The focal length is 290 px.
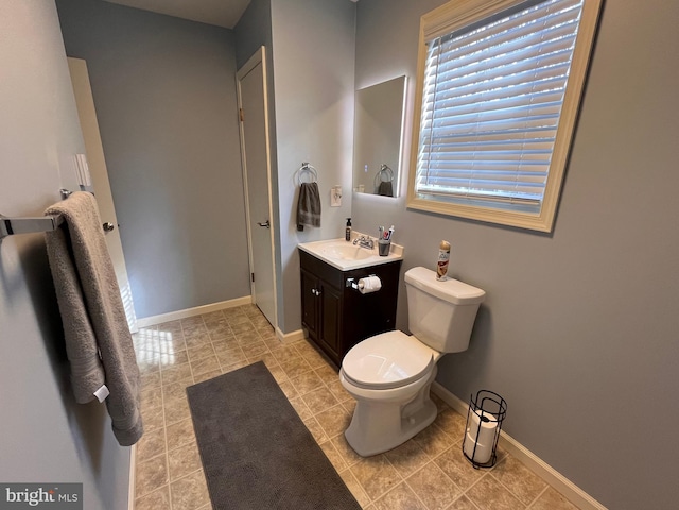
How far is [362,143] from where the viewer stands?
7.17ft

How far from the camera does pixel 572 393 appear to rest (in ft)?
4.12

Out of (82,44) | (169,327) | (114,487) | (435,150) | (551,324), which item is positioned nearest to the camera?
(114,487)

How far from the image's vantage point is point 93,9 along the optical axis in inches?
78.2

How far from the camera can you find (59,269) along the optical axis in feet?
2.14

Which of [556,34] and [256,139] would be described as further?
[256,139]

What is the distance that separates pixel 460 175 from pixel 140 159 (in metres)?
2.39

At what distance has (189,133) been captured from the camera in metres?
2.45

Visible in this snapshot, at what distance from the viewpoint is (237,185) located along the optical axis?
2738 mm

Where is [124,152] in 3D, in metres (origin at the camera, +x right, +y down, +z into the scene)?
(-1.67, -0.79, 2.26)

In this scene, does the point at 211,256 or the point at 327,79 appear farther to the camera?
the point at 211,256

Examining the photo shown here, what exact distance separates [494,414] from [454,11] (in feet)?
6.71

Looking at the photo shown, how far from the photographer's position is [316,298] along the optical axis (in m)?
2.13

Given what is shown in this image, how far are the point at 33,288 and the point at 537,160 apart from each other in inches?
68.2

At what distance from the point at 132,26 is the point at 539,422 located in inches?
139

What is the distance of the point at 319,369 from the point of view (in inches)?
83.5

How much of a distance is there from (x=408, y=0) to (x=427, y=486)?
2551 mm

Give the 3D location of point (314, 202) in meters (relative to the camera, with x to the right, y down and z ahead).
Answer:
(-0.18, -0.39, 2.14)

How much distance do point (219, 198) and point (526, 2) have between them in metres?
2.46

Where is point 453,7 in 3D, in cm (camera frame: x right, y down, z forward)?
(56, -122, 144)

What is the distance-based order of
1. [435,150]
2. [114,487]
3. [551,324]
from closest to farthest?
1. [114,487]
2. [551,324]
3. [435,150]

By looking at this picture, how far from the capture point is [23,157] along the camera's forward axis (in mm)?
679

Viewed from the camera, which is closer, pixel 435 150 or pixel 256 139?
pixel 435 150
